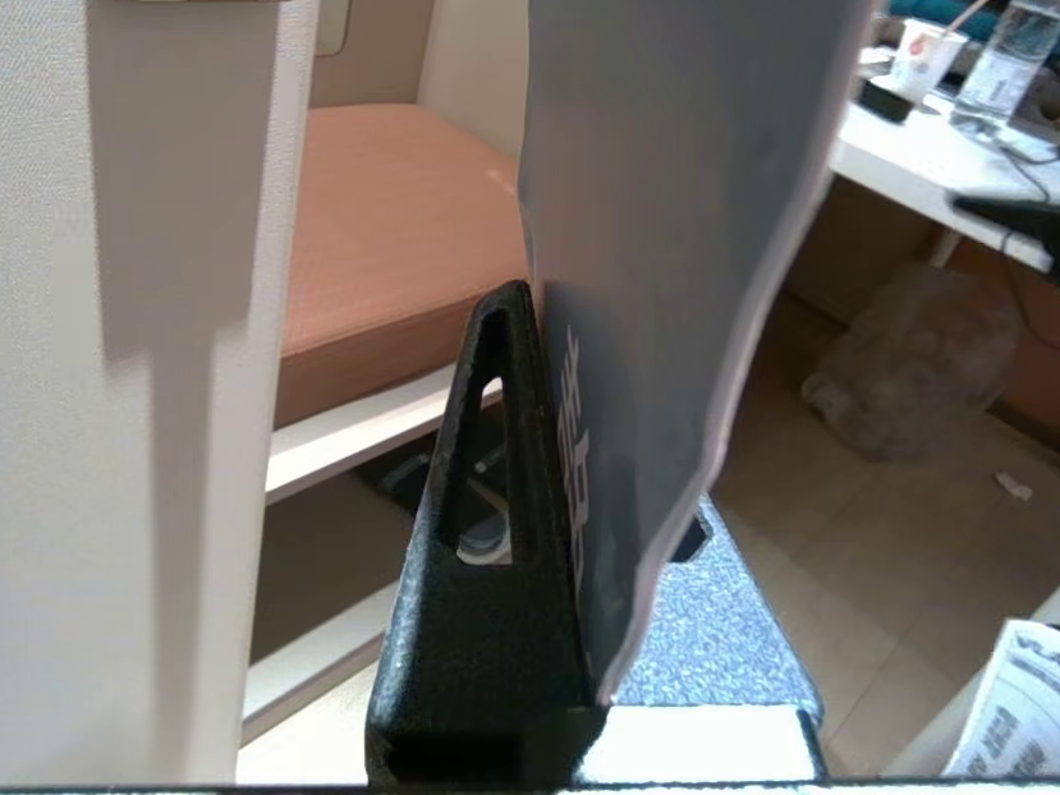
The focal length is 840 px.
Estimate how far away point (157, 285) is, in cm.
37.3
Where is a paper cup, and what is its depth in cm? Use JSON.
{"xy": [930, 49], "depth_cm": 101.9}
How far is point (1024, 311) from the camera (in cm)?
180.2
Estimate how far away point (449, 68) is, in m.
1.197
